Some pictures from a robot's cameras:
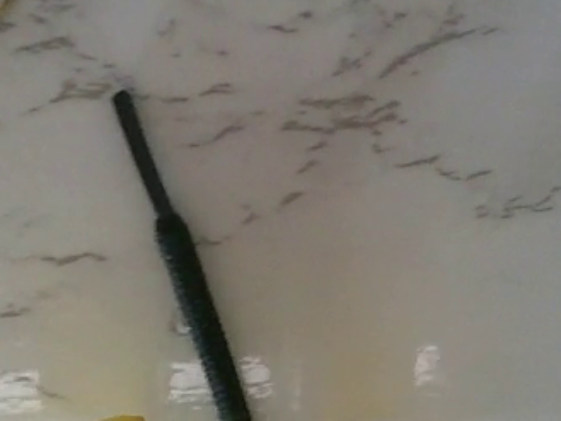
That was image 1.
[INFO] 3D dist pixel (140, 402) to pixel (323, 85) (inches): 2.1
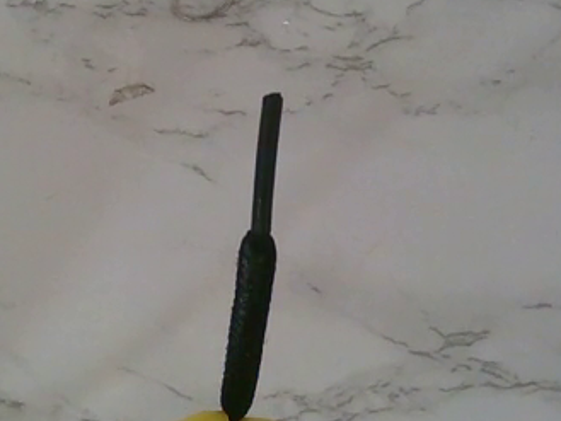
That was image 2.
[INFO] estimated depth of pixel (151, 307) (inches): 8.4
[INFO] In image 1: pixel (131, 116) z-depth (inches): 3.3
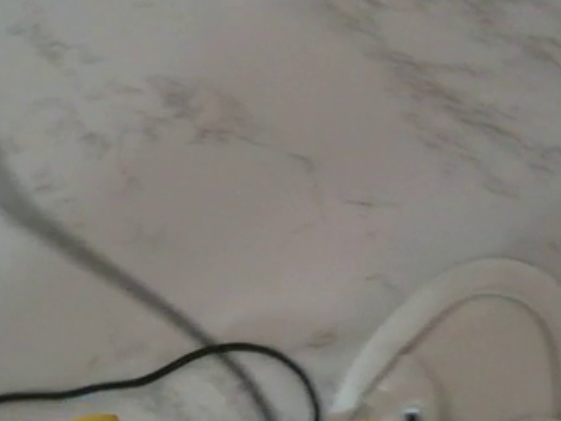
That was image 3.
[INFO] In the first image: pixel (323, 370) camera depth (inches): 3.9
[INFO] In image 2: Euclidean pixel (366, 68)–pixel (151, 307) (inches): 4.0
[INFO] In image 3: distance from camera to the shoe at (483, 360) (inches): 9.5
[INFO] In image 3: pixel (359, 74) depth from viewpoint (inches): 14.7
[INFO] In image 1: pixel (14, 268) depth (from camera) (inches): 3.6
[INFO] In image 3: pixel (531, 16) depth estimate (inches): 14.3
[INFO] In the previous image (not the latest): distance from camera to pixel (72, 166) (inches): 8.3
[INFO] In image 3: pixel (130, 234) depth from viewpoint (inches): 14.3
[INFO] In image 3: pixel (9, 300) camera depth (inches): 14.3
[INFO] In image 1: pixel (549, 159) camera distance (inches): 3.6
